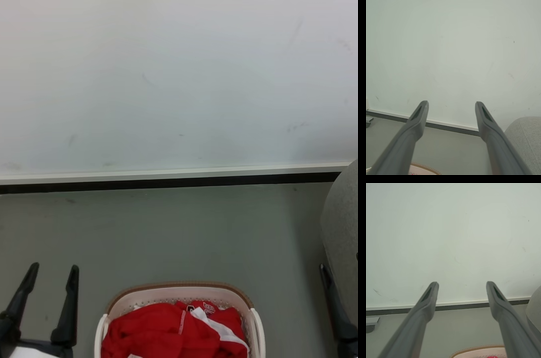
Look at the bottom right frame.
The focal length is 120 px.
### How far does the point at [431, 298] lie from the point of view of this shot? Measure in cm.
8.5

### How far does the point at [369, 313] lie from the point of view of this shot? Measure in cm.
74.4

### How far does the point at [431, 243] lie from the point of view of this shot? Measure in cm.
64.2

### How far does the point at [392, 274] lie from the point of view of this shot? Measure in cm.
68.3

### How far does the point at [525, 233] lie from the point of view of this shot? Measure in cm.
67.2

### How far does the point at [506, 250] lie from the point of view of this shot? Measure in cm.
70.3

